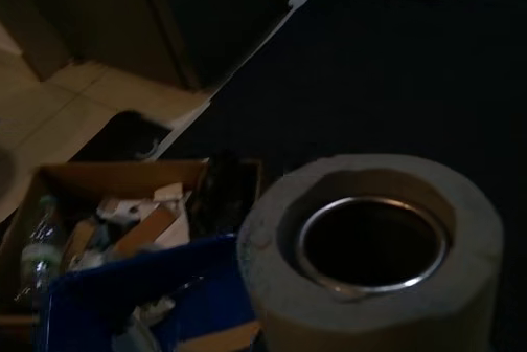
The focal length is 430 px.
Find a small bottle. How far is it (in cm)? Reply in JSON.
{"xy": [43, 250], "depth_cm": 73.0}
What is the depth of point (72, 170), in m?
0.830
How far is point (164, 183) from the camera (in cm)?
84.6
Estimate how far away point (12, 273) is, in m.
0.738
